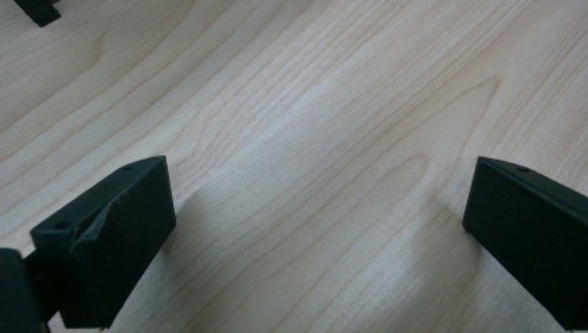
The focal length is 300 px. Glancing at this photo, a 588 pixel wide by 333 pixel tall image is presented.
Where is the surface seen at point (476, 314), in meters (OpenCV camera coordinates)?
(0.057, 0.046, 0.093)

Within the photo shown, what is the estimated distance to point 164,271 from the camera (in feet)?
0.320

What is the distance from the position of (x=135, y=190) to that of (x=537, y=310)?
117 mm

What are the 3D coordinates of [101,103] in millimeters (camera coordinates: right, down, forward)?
(-81, -27, 125)

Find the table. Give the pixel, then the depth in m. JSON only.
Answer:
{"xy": [312, 139], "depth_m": 0.119}

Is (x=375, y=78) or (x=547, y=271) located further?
(x=375, y=78)

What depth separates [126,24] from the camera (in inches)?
5.71

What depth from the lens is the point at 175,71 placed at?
13.3 cm

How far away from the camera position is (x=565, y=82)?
0.439ft

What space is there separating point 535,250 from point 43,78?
18.5 centimetres

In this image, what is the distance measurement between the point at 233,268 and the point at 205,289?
0.010 m

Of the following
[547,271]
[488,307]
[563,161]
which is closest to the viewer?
[547,271]

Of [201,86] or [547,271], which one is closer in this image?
[547,271]

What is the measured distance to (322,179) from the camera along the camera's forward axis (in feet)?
0.367

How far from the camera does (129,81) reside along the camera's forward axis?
13.0 cm

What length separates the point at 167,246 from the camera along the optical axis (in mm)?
101

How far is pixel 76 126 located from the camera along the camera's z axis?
120mm

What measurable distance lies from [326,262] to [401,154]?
51 mm
